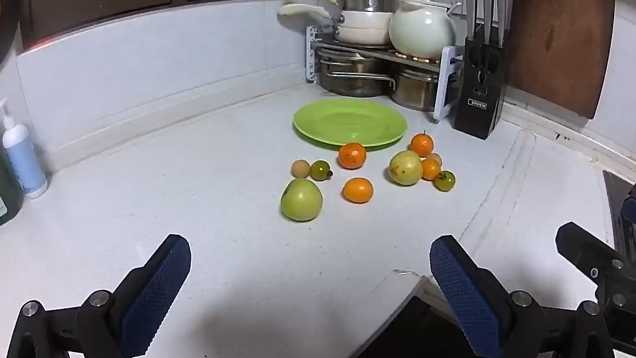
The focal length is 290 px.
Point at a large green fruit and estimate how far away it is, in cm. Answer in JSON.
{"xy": [301, 201], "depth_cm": 32.4}
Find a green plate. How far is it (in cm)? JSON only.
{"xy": [338, 122], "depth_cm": 58.2}
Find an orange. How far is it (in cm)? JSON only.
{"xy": [359, 190], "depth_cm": 36.2}
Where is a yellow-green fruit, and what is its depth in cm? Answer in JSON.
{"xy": [406, 169], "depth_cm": 38.2}
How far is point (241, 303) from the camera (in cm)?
24.3
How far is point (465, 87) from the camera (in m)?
0.530
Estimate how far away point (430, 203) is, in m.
0.366
